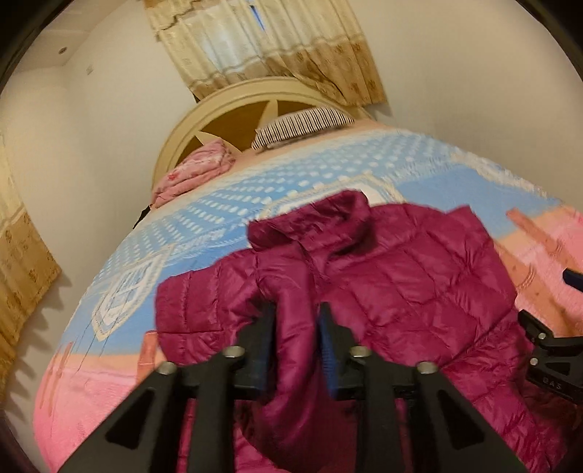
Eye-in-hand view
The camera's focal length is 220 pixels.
Input: quick check: the point at (255, 372) or the point at (420, 193) closer to cam? Return JSON.
Output: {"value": "point at (255, 372)"}
Input: quick check: the point at (156, 360) or the point at (352, 351) closer to cam? Return JSON.
Output: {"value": "point at (352, 351)"}
Input: quick check: the point at (429, 177) or the point at (402, 341) closer to cam? Return JSON.
Output: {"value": "point at (402, 341)"}
Input: What's the z-distance of the point at (105, 265) from the camera (cm)? Return JSON.
Output: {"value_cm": 78}
Input: Based on this photo, what's the distance between the point at (255, 372) and the point at (156, 360) (cm)? Return JSON.
Output: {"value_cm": 32}
Input: Could you tell me how far apart the point at (352, 351) and the point at (402, 341) really are (cm)? Return JSON.
Output: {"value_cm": 13}
